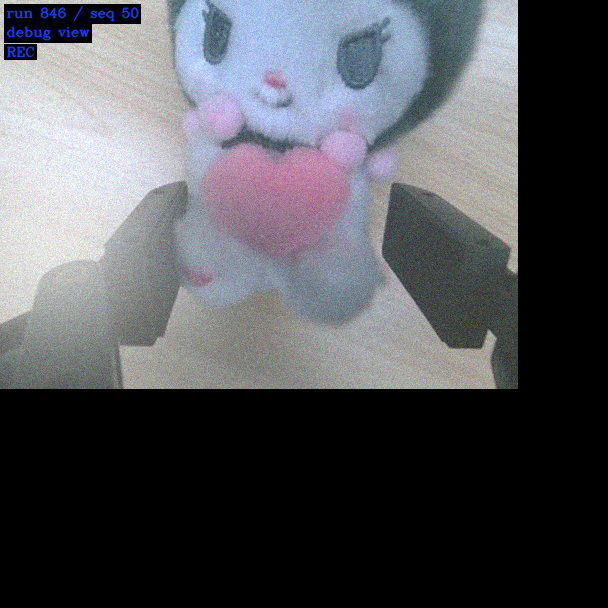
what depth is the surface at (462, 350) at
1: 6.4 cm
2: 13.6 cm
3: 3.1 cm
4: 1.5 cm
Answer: 2
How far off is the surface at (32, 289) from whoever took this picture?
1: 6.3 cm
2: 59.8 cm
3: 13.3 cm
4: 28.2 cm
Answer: 3
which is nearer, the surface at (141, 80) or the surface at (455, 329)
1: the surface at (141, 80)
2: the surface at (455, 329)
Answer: 2
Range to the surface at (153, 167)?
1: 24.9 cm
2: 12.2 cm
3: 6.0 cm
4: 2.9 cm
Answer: 2
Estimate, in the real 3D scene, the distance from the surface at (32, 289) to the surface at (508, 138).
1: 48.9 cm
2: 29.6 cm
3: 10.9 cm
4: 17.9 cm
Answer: 4
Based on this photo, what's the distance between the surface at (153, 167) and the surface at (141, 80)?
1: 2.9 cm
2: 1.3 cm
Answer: 1
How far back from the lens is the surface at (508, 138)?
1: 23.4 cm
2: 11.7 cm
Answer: 2
